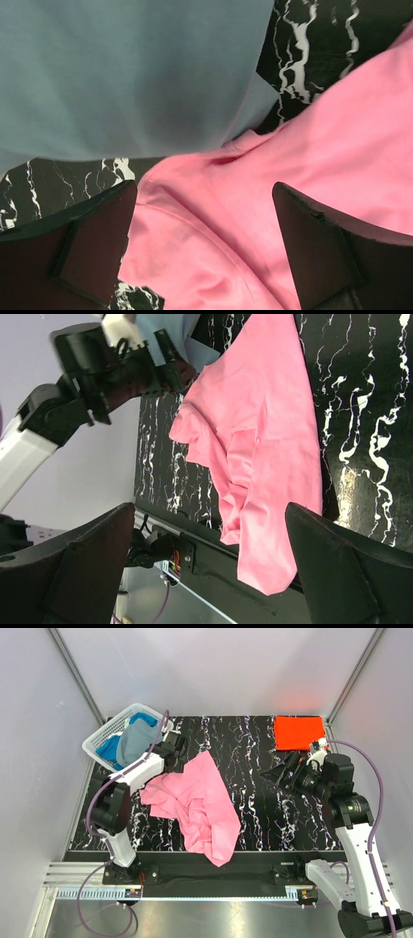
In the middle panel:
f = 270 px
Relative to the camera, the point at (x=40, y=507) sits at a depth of 77.1 centimeters.
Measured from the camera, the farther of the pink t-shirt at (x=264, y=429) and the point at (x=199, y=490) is the point at (x=199, y=490).
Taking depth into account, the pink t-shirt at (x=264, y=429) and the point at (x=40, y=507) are 67.8 centimeters apart.
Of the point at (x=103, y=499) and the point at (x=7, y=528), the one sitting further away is the point at (x=103, y=499).
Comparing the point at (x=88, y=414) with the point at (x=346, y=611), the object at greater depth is the point at (x=88, y=414).
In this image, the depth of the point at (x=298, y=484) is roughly 39.1 centimeters.
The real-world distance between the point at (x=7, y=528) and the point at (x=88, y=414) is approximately 25.3 centimeters.
